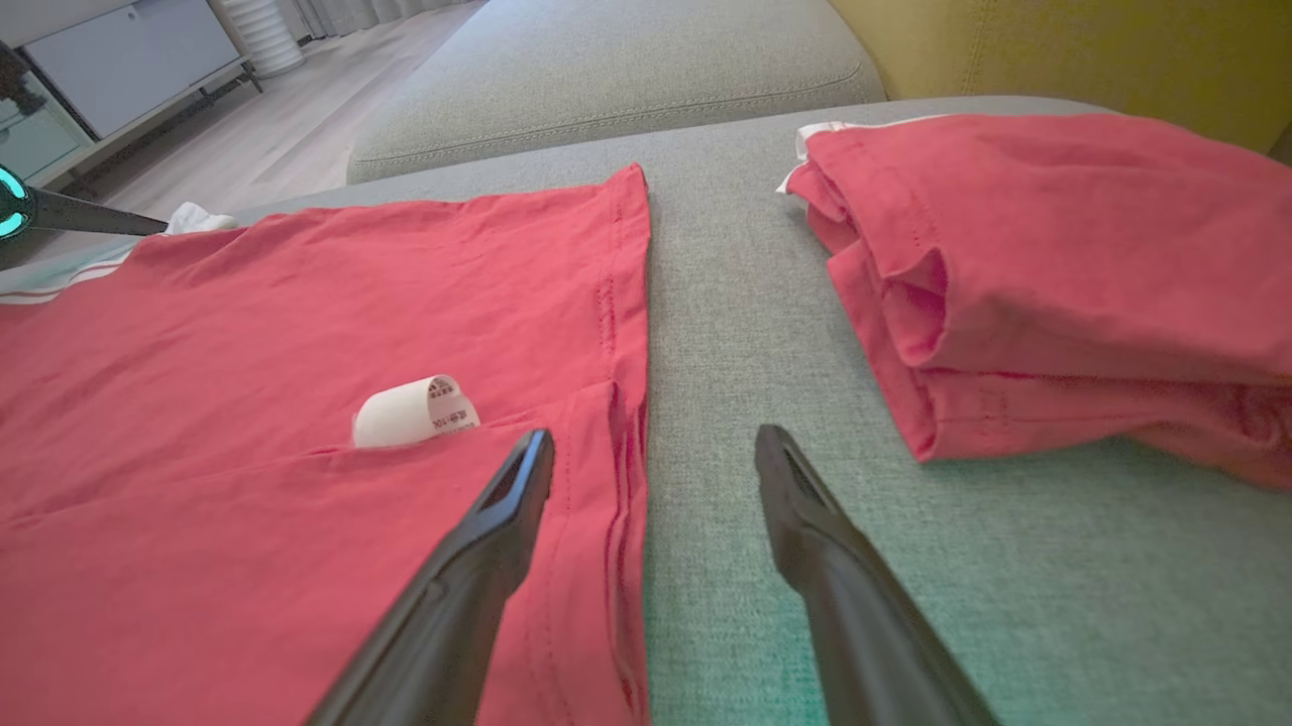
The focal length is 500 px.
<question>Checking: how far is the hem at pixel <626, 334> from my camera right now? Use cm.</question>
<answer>16.3</answer>
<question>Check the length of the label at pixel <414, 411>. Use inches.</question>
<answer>1.4</answer>
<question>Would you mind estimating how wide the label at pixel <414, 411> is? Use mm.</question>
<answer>17</answer>
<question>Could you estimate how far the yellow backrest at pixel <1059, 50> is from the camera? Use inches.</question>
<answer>13.4</answer>
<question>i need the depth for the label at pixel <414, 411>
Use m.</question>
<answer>0.141</answer>
